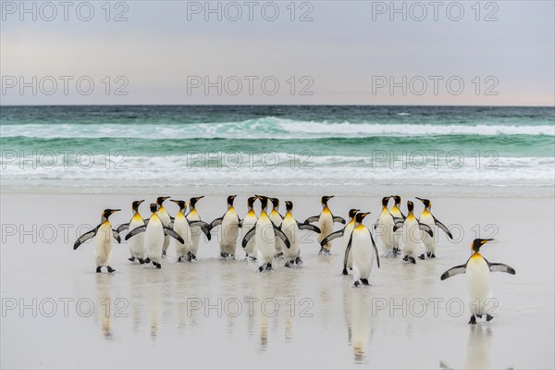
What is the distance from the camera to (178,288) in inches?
298

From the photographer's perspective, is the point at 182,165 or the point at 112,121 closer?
the point at 182,165

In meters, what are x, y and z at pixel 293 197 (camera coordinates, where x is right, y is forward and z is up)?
(0.27, 13.64, -0.21)

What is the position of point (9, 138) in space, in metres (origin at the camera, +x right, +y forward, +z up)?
(-9.19, 28.02, 1.60)

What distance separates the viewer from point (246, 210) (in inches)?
483

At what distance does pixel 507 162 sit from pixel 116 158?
32.8 feet

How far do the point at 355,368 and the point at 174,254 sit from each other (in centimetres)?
443

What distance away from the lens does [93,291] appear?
741 centimetres

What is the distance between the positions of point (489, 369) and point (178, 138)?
77.0 ft

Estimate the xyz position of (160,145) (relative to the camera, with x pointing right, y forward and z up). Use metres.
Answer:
(-3.60, 25.12, 1.21)

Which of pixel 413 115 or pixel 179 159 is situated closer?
pixel 179 159

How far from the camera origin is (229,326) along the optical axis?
6266 millimetres

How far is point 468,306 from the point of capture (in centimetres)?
668

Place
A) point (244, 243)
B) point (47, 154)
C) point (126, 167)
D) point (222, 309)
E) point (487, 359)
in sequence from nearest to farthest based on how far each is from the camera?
point (487, 359) → point (222, 309) → point (244, 243) → point (126, 167) → point (47, 154)

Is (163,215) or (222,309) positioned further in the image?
(163,215)

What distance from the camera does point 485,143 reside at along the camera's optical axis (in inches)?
1039

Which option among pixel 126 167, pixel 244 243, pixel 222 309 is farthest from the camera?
pixel 126 167

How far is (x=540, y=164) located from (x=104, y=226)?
45.4 ft

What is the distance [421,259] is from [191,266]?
8.35ft

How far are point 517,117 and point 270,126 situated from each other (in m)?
15.7

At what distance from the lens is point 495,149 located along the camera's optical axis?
25.0m

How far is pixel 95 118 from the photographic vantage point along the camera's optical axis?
39.1 m

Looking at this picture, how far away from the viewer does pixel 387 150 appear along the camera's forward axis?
2403 cm
